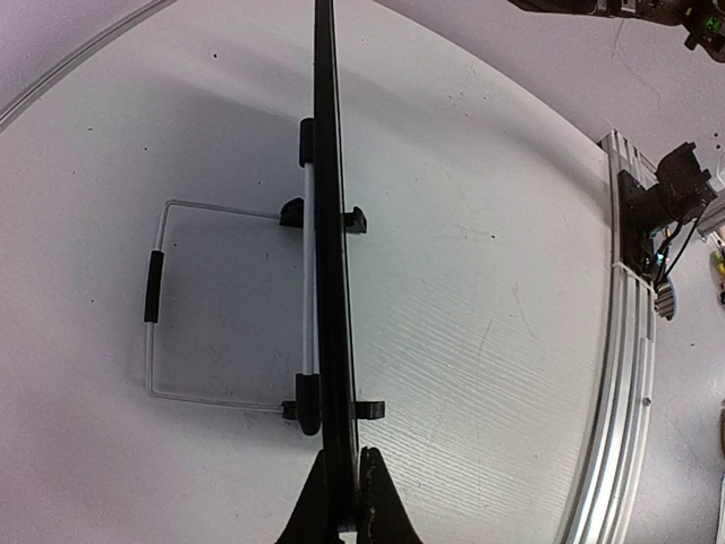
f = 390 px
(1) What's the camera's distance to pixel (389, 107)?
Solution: 17 inches
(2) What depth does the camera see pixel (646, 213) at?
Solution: 18 inches
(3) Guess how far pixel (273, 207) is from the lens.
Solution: 13 inches
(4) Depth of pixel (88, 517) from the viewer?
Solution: 7 inches
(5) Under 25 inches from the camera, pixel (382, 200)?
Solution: Yes
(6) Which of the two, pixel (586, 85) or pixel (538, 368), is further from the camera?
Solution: Pixel (586, 85)
